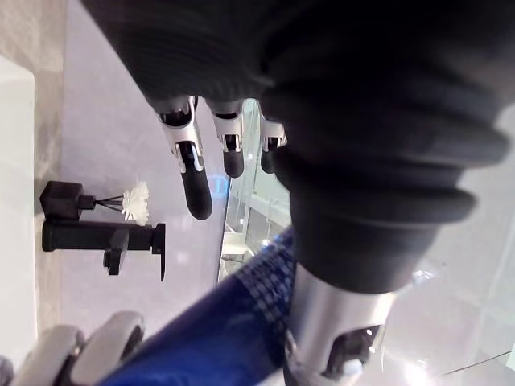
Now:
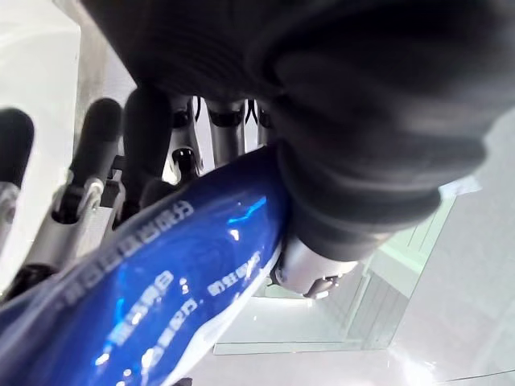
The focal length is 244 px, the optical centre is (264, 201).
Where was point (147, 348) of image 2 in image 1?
out of view
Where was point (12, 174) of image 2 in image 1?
out of view
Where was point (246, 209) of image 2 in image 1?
moved
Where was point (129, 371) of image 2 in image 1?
out of view
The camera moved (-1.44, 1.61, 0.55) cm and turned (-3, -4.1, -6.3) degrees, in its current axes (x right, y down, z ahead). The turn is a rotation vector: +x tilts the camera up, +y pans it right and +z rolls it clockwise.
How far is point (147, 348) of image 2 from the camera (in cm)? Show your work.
Same point in image 1: out of view, so can't triangulate
Estimated depth ~ 5.8 cm
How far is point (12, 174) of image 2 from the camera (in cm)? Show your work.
Same point in image 1: out of view, so can't triangulate
Estimated depth ~ 8.5 cm
